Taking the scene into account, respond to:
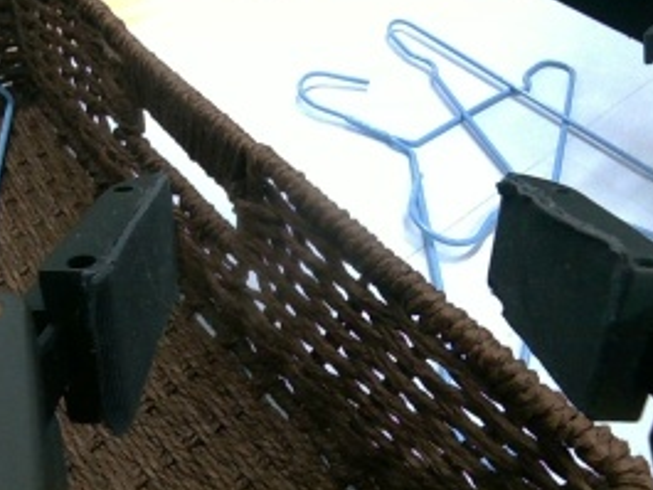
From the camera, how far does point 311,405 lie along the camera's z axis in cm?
21.9

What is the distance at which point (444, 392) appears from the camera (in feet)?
0.513

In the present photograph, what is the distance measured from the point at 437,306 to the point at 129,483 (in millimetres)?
146

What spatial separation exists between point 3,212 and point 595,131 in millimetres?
428

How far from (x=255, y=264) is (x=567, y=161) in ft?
0.974

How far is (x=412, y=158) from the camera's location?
37.5cm

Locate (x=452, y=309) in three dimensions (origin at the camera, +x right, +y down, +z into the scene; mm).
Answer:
(34, 17, 146)

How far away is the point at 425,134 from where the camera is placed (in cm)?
39.9

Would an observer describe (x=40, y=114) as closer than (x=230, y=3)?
Yes

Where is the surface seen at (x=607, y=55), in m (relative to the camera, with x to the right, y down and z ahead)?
(0.270, -0.183, 0.532)

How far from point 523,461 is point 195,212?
0.519 ft

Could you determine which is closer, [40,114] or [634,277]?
[634,277]

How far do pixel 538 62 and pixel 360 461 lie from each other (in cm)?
41.8

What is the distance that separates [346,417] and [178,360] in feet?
0.290

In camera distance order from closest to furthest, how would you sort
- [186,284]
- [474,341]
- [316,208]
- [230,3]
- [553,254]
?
1. [553,254]
2. [474,341]
3. [316,208]
4. [186,284]
5. [230,3]

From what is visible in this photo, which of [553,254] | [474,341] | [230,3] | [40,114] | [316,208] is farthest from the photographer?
[230,3]

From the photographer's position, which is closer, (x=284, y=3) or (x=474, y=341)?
(x=474, y=341)

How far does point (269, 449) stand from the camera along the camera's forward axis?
0.225 meters

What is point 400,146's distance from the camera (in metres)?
0.382

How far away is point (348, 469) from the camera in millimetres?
221

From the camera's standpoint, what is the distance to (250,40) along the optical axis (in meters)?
0.441

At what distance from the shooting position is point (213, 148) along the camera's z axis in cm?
19.8

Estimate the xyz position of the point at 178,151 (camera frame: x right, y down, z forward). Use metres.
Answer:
(-0.095, -0.060, 0.340)
